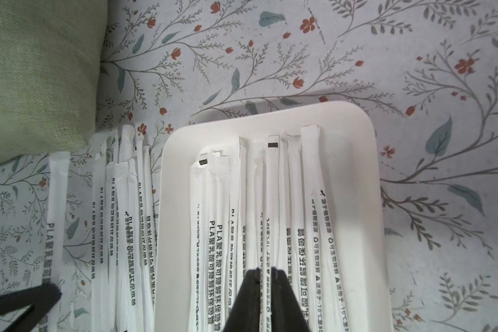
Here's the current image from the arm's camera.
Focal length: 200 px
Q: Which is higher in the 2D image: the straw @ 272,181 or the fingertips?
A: The straw @ 272,181 is higher in the 2D image.
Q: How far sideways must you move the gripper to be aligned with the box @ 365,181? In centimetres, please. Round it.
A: Looks like 9 centimetres right.
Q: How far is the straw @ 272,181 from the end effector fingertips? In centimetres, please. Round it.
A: Around 11 centimetres, I'd say.
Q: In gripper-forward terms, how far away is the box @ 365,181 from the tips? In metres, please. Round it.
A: 0.09 metres in the pointing direction.
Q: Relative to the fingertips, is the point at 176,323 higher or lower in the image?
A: The point at 176,323 is lower in the image.
